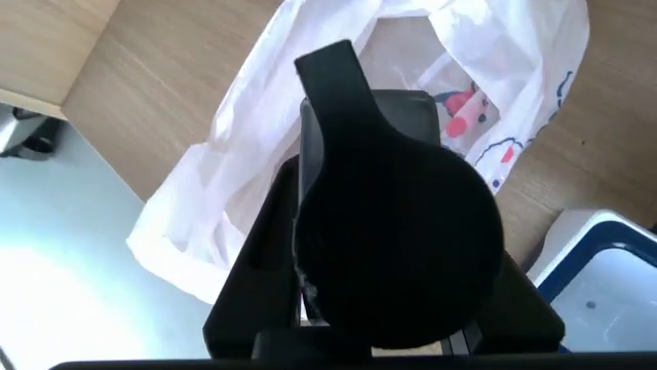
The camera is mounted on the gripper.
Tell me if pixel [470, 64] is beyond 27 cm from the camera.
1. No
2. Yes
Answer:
1
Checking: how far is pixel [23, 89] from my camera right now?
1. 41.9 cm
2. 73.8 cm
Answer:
1
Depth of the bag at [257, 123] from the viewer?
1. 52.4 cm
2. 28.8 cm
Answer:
2
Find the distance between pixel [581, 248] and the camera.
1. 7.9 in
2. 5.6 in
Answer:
1
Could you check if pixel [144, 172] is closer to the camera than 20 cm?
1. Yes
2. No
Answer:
2
